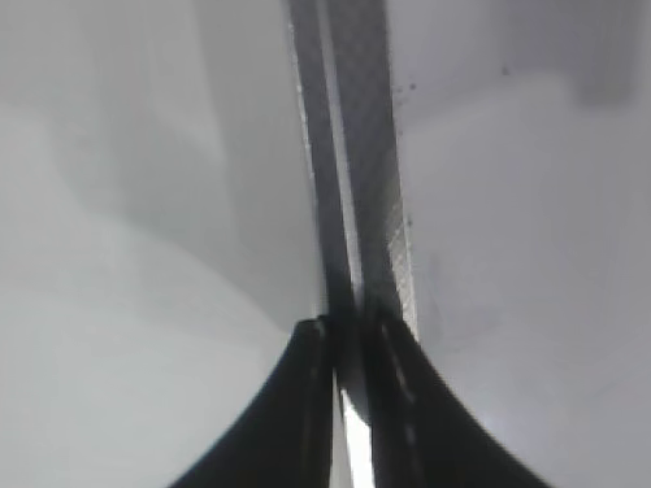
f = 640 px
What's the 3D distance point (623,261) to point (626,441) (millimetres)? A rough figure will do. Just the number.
42
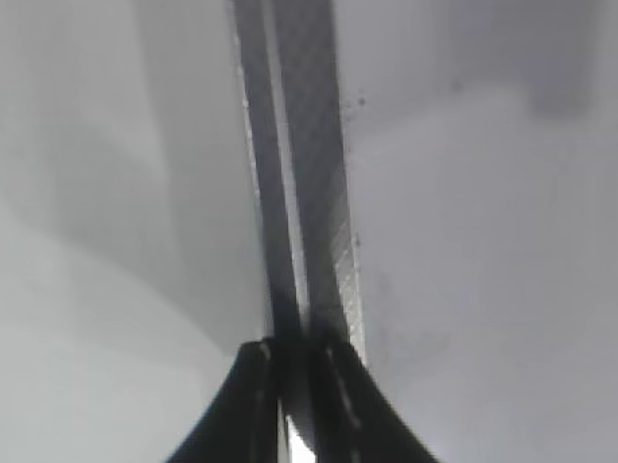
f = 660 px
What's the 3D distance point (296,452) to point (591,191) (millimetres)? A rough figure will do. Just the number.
73
